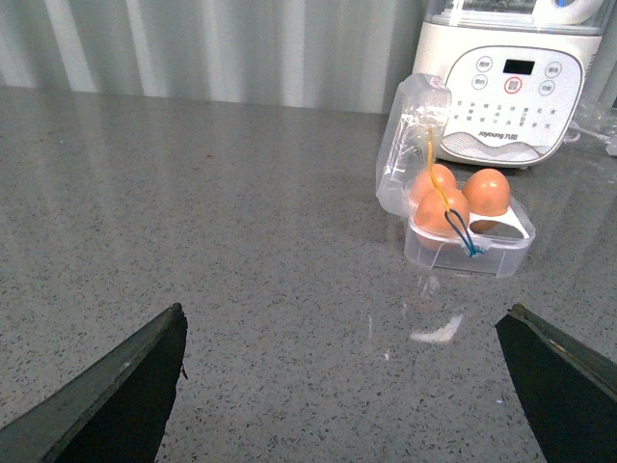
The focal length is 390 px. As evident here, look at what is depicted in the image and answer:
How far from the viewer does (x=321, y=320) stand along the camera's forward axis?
10.63 inches

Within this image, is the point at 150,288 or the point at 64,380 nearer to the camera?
the point at 64,380

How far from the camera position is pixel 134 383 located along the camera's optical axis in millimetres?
74

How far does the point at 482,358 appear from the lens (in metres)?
0.248

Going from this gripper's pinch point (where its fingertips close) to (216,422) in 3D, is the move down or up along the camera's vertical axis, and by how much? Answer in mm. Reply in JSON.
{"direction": "down", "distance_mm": 77}

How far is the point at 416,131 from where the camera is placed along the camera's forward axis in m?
0.310

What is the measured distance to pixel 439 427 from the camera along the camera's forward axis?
0.207 m

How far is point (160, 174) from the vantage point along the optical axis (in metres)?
0.464

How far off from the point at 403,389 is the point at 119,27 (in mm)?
799

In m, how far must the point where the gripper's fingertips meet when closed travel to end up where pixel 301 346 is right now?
0.156

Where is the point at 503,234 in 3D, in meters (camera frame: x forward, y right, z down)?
(0.326, 0.167, -0.002)

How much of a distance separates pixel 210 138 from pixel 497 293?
0.452m

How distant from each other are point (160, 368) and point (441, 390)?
0.191 m

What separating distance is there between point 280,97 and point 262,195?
1.317 ft

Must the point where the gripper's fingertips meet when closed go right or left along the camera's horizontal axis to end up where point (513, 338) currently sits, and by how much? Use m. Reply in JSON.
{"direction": "right", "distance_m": 0.042}

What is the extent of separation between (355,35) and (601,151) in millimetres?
458

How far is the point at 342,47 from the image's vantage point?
2.296 ft

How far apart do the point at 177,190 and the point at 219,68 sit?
41.3cm

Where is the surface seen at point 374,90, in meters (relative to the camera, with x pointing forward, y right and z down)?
(0.734, 0.127, -0.282)

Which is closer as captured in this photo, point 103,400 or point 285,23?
point 103,400

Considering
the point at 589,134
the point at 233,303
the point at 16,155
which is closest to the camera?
the point at 233,303

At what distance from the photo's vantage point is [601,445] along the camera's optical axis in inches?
2.83

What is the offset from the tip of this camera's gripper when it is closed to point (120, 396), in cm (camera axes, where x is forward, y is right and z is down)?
(-3.2, -4.3, 0.8)

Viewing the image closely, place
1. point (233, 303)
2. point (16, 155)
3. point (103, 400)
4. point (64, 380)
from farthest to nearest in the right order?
1. point (16, 155)
2. point (233, 303)
3. point (64, 380)
4. point (103, 400)

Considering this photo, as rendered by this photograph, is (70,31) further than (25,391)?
Yes

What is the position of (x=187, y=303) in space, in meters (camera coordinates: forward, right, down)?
(0.278, -0.087, 0.048)

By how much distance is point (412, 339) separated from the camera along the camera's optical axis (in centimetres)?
26.0
